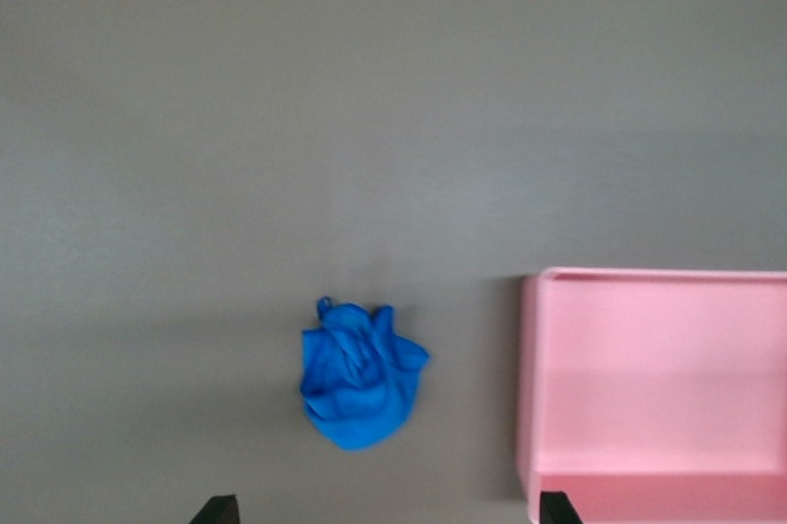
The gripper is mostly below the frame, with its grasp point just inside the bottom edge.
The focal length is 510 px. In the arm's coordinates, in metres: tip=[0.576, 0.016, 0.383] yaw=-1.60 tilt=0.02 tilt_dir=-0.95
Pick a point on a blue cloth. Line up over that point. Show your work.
Blue cloth: pixel (360, 380)
Spot straight below the gripper: (405, 337)
Gap right in the picture ≈ -0.045 m
Gap up in the picture ≈ -0.037 m
Picture right, in the arm's axes = (cos(yaw), sin(yaw)) = (cos(-1.60), sin(-1.60)) = (-0.029, -1.000)
Picture up, in the arm's axes = (-sin(yaw), cos(yaw)) = (1.000, -0.029)
Move = gap right · picture right + gap up · picture up = -0.045 · (-0.029, -1.000) + (-0.037) · (1.000, -0.029) = (-0.036, 0.046) m
Goal = tip + move = (0.576, 0.016) + (-0.036, 0.046) = (0.540, 0.062) m
Length of the move = √((-0.036)² + 0.046²) = 0.058 m
Lined up already (within 0.02 m)? 0.058 ≥ 0.02, so no
